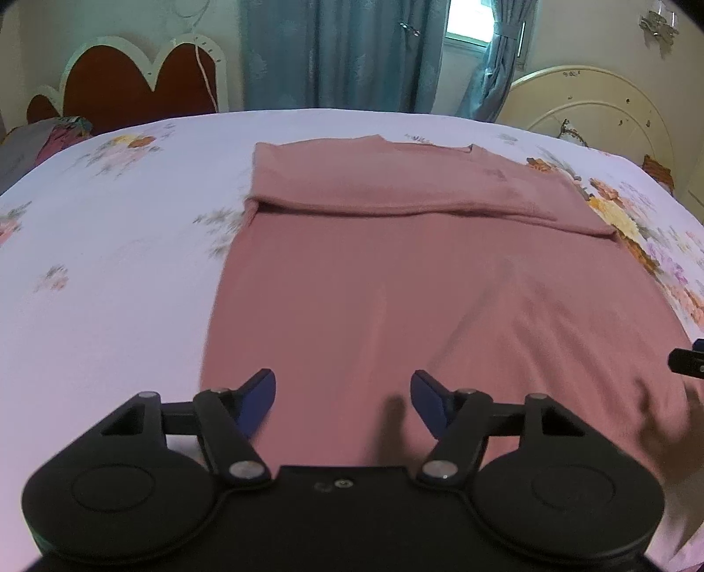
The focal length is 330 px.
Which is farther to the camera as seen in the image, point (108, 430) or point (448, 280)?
point (448, 280)

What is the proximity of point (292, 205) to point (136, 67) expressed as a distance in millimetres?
1533

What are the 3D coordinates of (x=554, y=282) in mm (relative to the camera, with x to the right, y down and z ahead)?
(196, -15, 263)

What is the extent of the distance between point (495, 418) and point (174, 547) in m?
0.09

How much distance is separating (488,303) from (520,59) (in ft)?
5.62

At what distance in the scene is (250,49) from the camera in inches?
40.91

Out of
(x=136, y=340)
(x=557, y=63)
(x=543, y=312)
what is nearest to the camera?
(x=136, y=340)

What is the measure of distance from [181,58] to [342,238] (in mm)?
1470

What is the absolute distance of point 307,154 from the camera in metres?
0.41

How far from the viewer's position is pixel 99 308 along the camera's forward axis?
0.21m

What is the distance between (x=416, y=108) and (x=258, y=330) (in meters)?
1.41

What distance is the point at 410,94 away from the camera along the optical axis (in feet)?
4.02

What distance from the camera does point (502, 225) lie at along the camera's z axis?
0.32 meters

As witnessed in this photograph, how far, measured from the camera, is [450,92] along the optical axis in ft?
4.21

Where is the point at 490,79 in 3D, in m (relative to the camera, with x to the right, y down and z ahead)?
(0.659, -1.001, 1.136)

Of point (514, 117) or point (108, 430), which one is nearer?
point (108, 430)

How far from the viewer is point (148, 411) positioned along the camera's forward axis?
78 mm

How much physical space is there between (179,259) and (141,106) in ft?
4.95

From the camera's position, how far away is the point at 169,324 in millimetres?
203

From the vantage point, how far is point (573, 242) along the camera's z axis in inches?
12.67

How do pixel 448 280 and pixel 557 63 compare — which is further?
pixel 557 63

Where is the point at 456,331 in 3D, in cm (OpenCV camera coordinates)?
(7.4, 2.3, 21.4)

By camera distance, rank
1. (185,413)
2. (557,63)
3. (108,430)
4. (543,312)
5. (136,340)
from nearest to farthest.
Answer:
(108,430) → (185,413) → (136,340) → (543,312) → (557,63)
